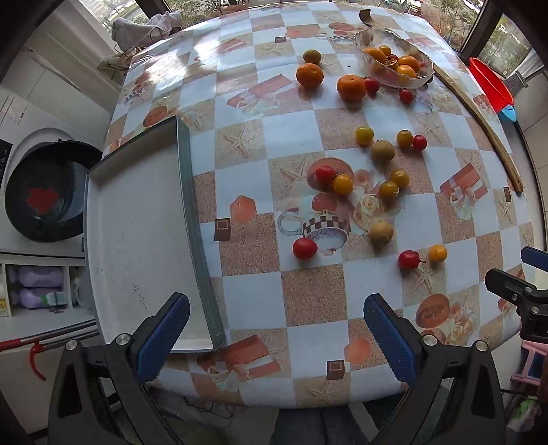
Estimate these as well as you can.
If a laser dot intended for the red cherry tomato at pixel 408,260 fell on the small red tomato at pixel 305,248, would the dot be off to the left or right of where it should be? Answer: Left.
After a top-bottom mirror of this image, would the red cherry tomato at pixel 408,260 sit in the right or left half? Answer: Right.
